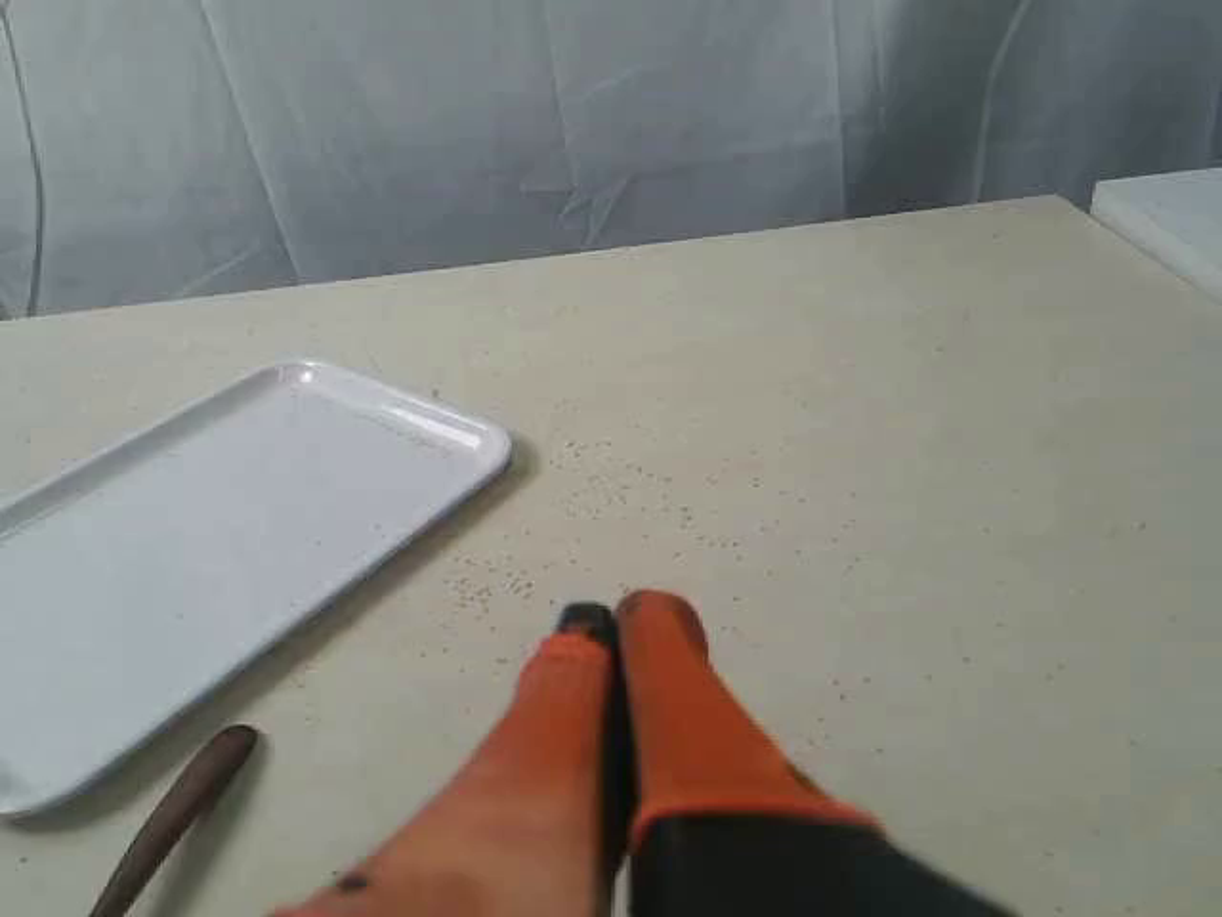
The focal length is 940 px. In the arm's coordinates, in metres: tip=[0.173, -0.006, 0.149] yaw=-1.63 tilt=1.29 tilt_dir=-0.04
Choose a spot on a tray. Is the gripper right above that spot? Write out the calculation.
Tray: at (212, 554)
Going straight down, the gripper lands: below the image
Error right in the image ≈ -0.188 m
Error up in the image ≈ 0.232 m
Image right, in the arm's axes = (cos(yaw), sin(yaw)) = (cos(-1.63), sin(-1.63)) = (-0.059, -0.998)
Image up, in the arm's axes = (-sin(yaw), cos(yaw)) = (0.998, -0.059)
Move = error right * image right + error up * image up = -0.188 * (-0.059, -0.998) + 0.232 * (0.998, -0.059) = (0.243, 0.174) m
Target = tip + move = (0.173, -0.006) + (0.243, 0.174) = (0.416, 0.168) m
Distance to move = sqrt(0.243^2 + 0.174^2) = 0.299 m
Lined up (within 0.02 m)? 0.299 >= 0.02, so no
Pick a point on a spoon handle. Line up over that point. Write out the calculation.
Spoon handle: at (182, 812)
Going straight down, the gripper lands: below the image
Error right in the image ≈ -0.147 m
Error up in the image ≈ 0.095 m
Image right, in the arm's axes = (cos(yaw), sin(yaw)) = (cos(-1.63), sin(-1.63)) = (-0.059, -0.998)
Image up, in the arm's axes = (-sin(yaw), cos(yaw)) = (0.998, -0.059)
Move = error right * image right + error up * image up = -0.147 * (-0.059, -0.998) + 0.095 * (0.998, -0.059) = (0.103, 0.141) m
Target = tip + move = (0.173, -0.006) + (0.103, 0.141) = (0.276, 0.135) m
Distance to move = sqrt(0.103^2 + 0.141^2) = 0.175 m
Already lined up (within 0.02 m)? 0.175 >= 0.02, so no
